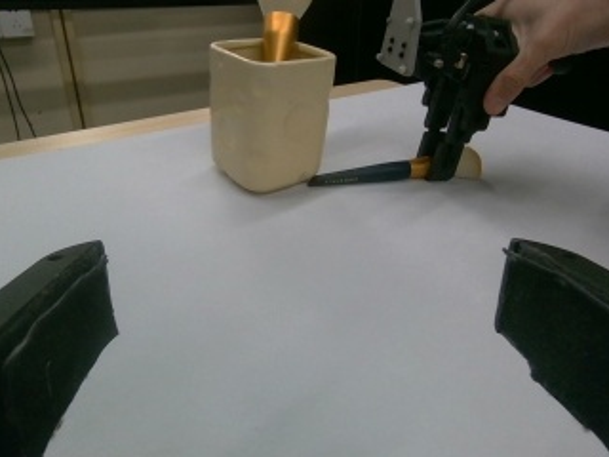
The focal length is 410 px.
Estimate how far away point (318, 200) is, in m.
0.349
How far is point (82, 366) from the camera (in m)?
0.081
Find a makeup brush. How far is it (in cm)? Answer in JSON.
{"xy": [286, 23], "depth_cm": 34.0}
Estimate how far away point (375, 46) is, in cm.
144.2
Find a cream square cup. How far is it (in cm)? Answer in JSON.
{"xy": [269, 96], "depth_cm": 29.9}
